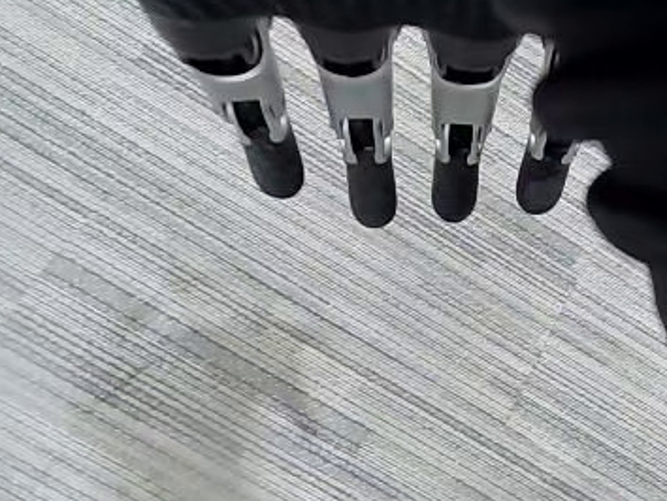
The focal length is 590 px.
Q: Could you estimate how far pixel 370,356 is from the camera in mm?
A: 572 mm
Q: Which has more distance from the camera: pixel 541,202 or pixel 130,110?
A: pixel 130,110
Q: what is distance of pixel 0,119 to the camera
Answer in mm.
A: 637 mm
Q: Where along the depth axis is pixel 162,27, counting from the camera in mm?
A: 106 mm
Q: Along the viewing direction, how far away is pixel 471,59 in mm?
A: 133 mm
